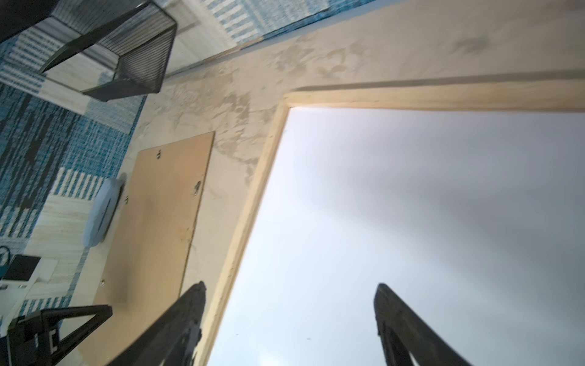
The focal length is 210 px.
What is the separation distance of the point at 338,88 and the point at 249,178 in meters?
0.15

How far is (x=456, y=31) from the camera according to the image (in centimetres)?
18.0

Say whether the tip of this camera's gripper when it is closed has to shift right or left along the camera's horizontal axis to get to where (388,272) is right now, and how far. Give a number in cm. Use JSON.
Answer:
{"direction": "right", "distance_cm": 7.9}

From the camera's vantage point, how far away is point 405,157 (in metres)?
0.17

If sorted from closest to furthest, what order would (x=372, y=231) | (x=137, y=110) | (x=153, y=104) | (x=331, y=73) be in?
1. (x=372, y=231)
2. (x=331, y=73)
3. (x=153, y=104)
4. (x=137, y=110)

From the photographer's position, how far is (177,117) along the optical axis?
17.85 inches

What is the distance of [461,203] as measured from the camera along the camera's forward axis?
14.8cm

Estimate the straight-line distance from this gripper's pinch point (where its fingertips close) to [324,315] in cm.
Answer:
10.9

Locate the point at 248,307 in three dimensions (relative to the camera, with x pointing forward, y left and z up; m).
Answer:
(0.221, 0.044, -0.128)

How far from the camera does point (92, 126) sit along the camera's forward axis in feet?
1.92

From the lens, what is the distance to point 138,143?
1.794 feet

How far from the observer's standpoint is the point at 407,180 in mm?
171

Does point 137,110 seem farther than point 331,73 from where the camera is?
Yes

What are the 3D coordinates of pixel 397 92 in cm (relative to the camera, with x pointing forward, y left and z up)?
(17.9, -9.4, 7.2)

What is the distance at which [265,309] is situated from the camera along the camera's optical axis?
0.696 feet

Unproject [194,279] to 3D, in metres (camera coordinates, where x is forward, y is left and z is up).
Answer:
(0.286, 0.132, -0.129)

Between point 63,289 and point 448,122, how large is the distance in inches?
36.44

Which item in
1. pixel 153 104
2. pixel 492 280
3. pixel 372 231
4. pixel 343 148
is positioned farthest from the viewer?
pixel 153 104

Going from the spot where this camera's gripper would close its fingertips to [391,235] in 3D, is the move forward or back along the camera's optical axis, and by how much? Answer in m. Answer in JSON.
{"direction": "forward", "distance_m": 0.073}

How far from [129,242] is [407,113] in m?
0.53

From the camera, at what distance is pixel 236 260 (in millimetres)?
234

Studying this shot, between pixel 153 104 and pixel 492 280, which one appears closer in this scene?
pixel 492 280

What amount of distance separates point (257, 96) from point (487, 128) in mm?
266

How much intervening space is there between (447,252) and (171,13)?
0.53 m

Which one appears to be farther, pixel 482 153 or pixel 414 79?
pixel 414 79

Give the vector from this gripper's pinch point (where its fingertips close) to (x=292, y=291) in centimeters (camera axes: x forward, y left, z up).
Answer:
(10.8, -0.5, -5.1)

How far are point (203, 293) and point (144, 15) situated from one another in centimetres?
45.7
